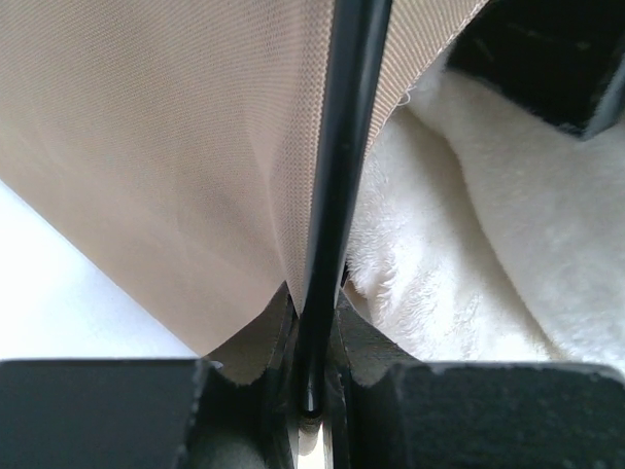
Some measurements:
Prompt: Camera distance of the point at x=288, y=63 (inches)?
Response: 3.8 in

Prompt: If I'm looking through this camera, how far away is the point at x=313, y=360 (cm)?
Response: 10.7 cm

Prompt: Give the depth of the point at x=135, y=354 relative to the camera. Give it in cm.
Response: 27.3 cm

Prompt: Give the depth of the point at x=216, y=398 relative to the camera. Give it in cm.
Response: 3.6 cm

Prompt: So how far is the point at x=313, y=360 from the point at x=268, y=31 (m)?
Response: 0.084 m

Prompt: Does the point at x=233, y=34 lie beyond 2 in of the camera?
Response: Yes

